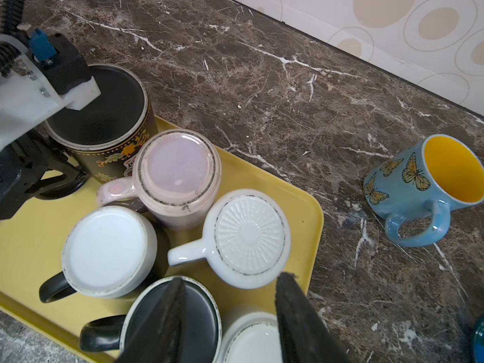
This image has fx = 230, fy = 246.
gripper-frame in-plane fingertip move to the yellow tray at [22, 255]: 24.3 centimeters left / 13.0 centimeters down
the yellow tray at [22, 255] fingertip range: 30.5 centimeters
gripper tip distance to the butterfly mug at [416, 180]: 29.5 centimeters
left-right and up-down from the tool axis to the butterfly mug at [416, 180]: 22.9 centimeters right / 6.5 centimeters down
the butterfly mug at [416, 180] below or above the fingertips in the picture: above
